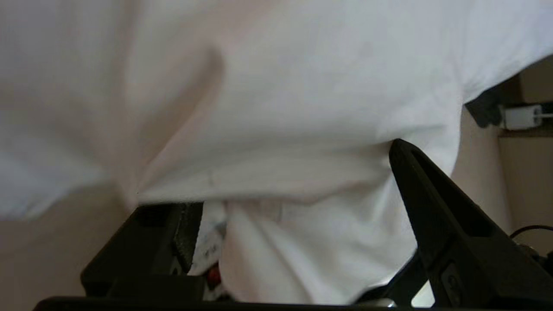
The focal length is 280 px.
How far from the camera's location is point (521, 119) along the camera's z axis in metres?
1.230

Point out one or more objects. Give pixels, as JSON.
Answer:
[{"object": "duvet", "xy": [277, 108]}]

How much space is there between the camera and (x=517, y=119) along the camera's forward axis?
124.1 centimetres

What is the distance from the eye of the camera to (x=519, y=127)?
124.1cm

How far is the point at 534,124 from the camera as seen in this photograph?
3.938 ft
